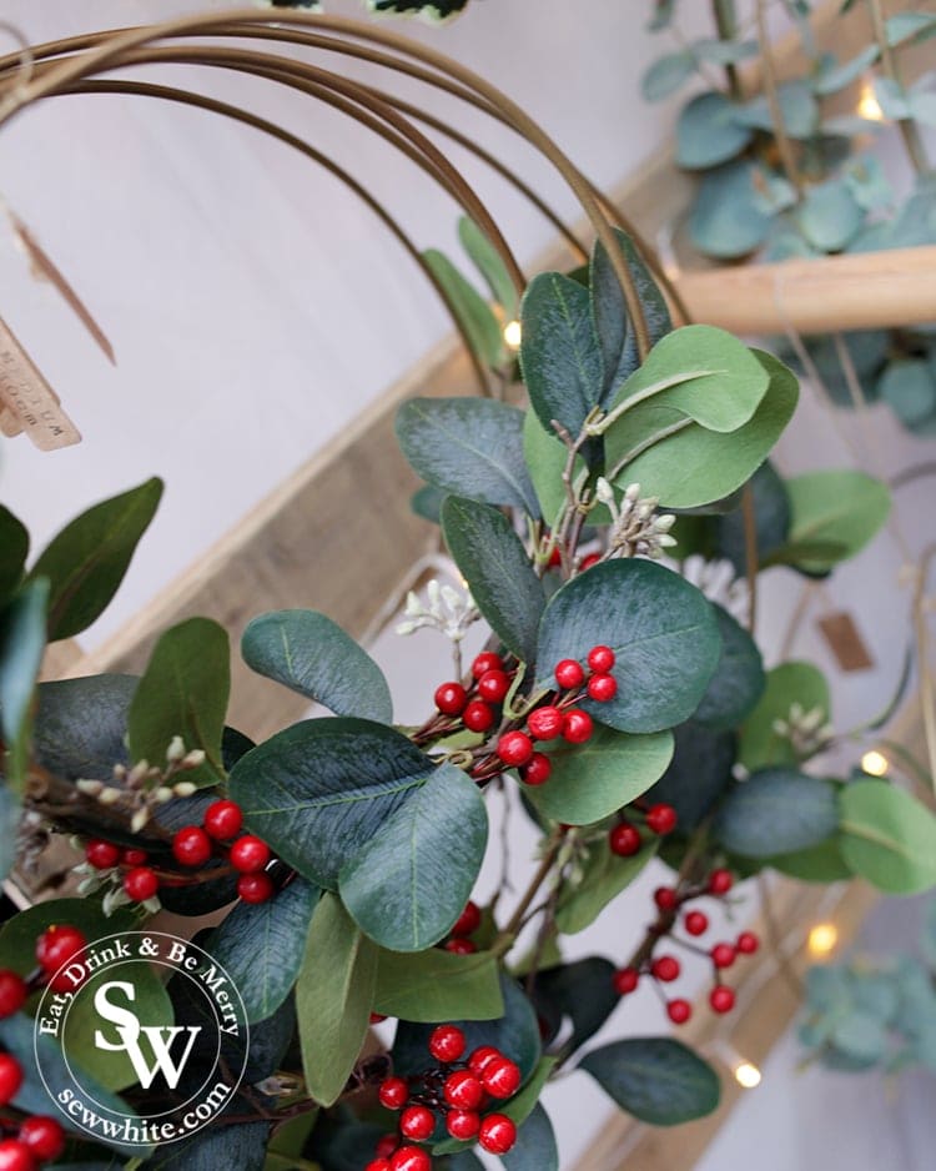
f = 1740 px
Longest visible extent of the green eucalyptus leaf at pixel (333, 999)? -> My estimate is 5 centimeters.
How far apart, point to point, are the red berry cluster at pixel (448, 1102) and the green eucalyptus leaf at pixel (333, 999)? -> Straight line: 5 centimeters.
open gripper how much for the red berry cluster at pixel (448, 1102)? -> I'd estimate 5 centimeters.
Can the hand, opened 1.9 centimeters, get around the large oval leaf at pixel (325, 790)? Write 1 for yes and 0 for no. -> 0
